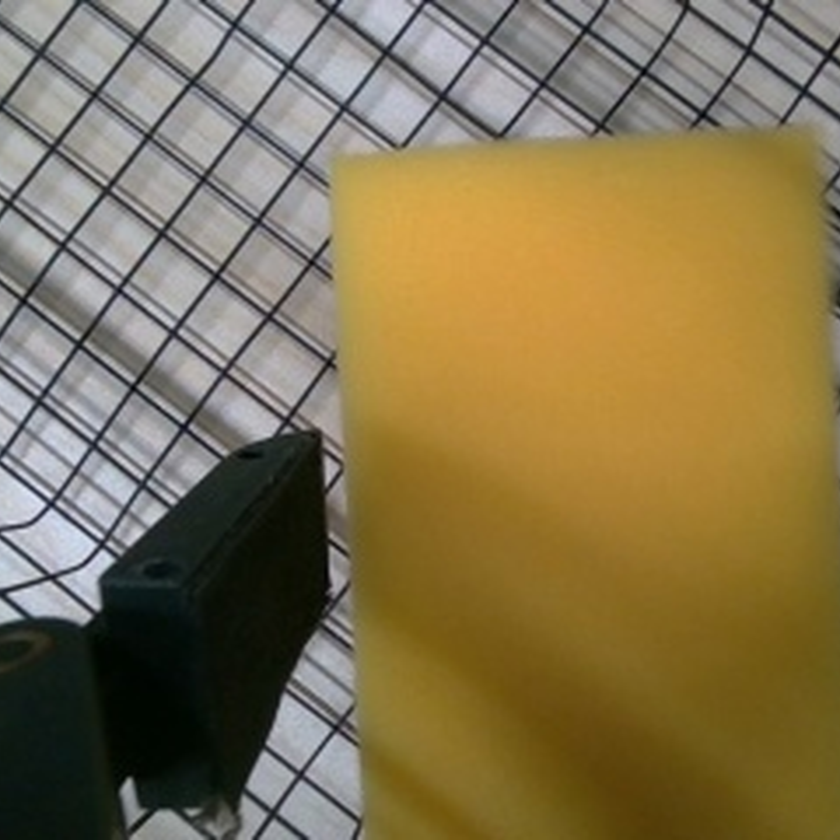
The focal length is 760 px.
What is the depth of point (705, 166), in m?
0.103
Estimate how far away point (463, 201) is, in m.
0.105
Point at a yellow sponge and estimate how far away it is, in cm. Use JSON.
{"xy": [603, 579], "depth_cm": 10.1}
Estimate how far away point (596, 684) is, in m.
0.100
